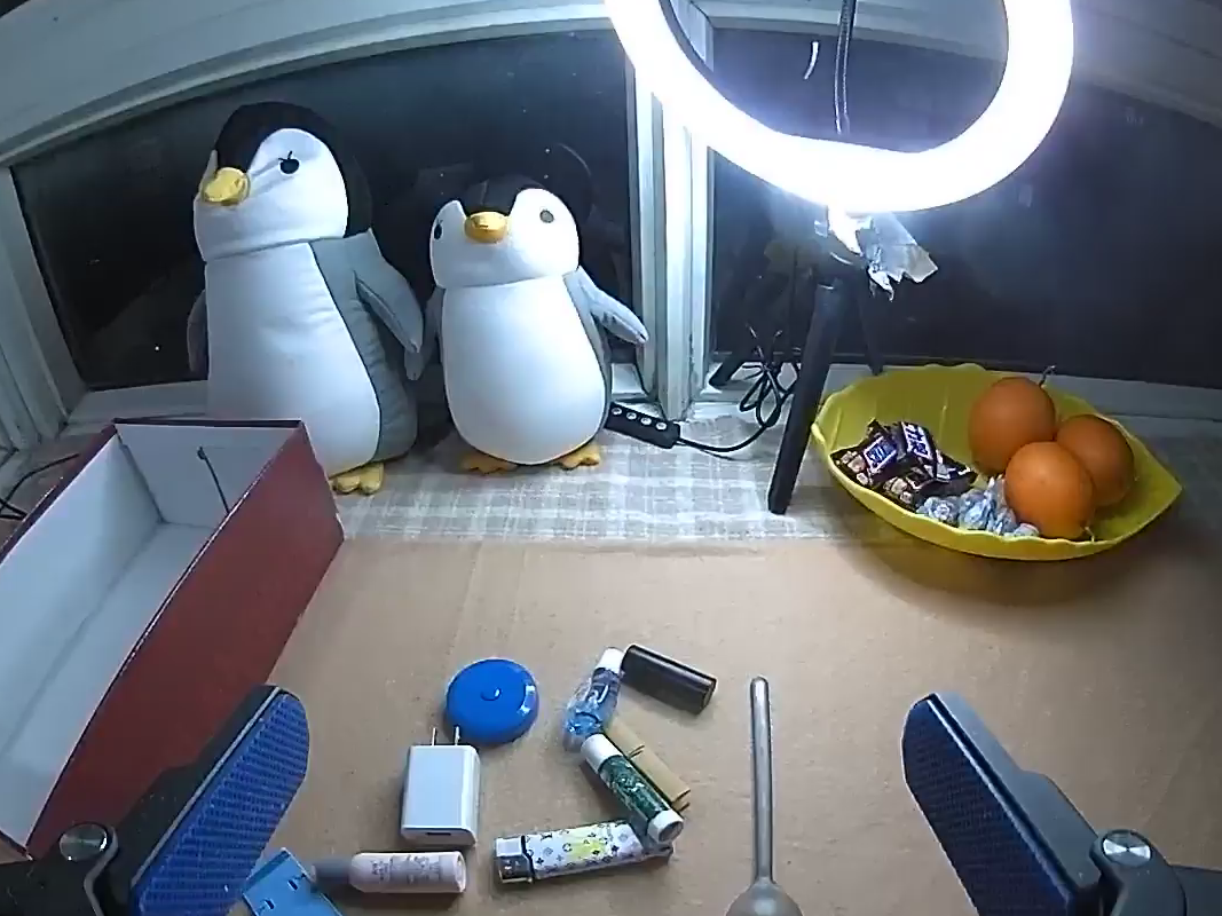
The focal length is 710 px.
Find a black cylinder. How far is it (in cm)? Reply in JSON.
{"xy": [669, 679], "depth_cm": 37.3}
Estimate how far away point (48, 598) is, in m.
0.39
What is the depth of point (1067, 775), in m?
0.31
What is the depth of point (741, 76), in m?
0.44
